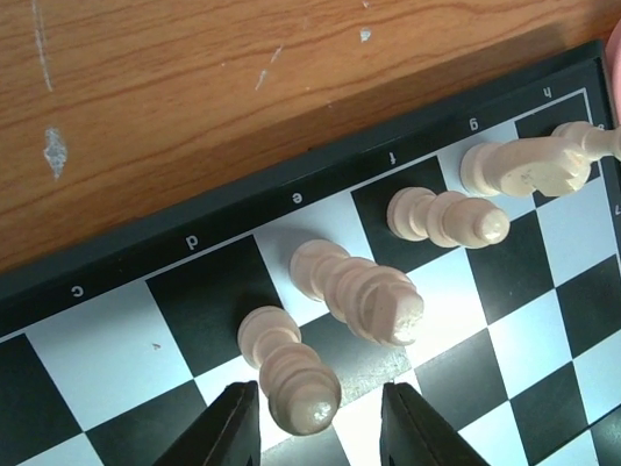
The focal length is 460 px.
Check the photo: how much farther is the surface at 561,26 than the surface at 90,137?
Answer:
4cm.
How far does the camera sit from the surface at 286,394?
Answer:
9cm.
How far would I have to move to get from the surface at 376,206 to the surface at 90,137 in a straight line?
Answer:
8cm.
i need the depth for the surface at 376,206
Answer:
14cm.
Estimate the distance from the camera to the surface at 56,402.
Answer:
12cm.
